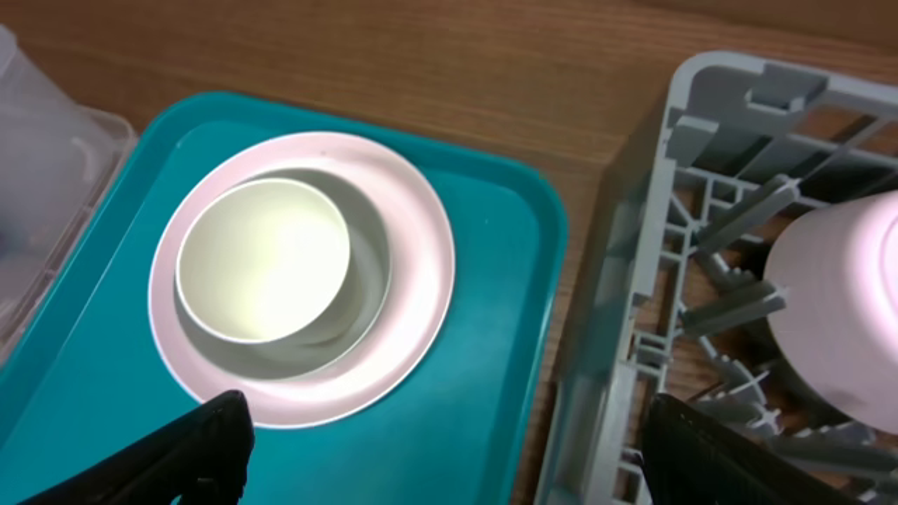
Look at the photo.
Question: Shift the hand to face the grey dish rack located at (737, 145): how much over and up or down, in cm? A rough figure will do.
Answer: right by 17, up by 2

Question: In this picture, how far from the camera is the round plate located at (306, 400), in cm? A rough figure will do. Number only.
Answer: 26

Question: how far ahead along the gripper direction is the grey dish rack located at (737, 145)
(in cm) A rough figure will do. Number only.
Answer: 20

Question: Would the gripper have to move left or right to meet the round plate located at (306, 400)?
Answer: left

